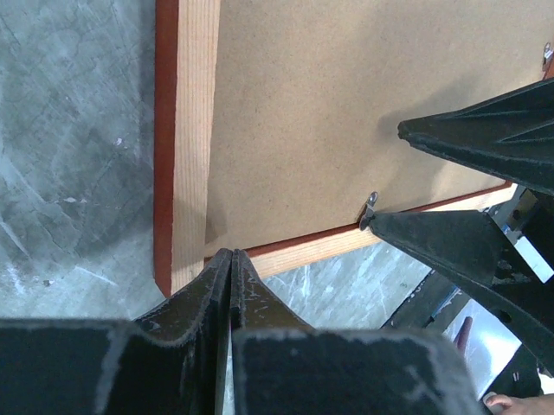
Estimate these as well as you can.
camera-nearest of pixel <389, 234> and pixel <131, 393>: Pixel <131, 393>.
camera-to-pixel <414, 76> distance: 8.3 inches.
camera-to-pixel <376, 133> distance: 8.1 inches.
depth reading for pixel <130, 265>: 6.0 inches.
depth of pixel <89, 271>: 5.6 inches.
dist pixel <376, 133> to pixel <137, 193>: 5.1 inches.
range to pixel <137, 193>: 5.6 inches.
